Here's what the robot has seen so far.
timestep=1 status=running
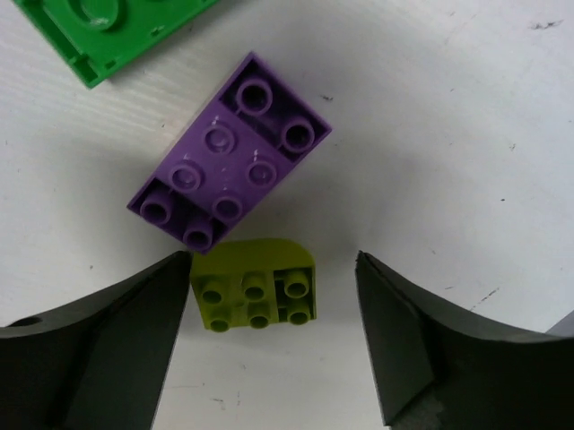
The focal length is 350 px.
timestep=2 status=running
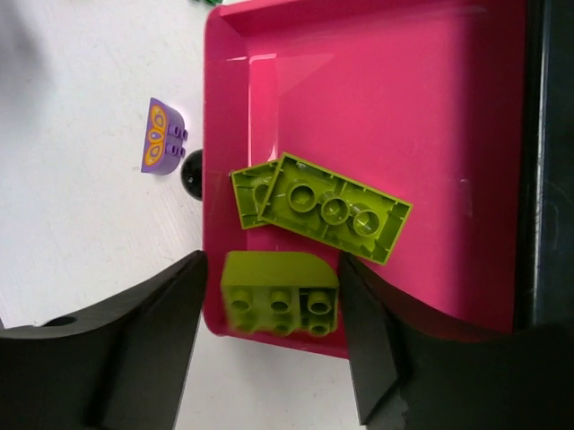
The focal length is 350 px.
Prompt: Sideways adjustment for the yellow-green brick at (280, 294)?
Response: Best guess: 0.4 centimeters to the right.

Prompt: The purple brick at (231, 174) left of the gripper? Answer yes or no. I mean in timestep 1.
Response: Yes

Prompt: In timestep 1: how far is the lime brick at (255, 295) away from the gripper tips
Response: About 2.0 centimeters.

